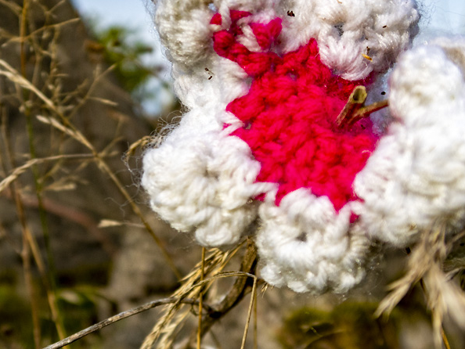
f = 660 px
How much jaw opening does the pink crochet center require?
30 mm

Depth comparison between the white crochet petal at (446, 147) and the pink crochet center: which is farther?
the pink crochet center

What does the pink crochet center measure lengthwise?
49 mm

Calculate the distance from the white crochet petal at (446, 147) to the pink crochet center at (295, 114).
35 mm

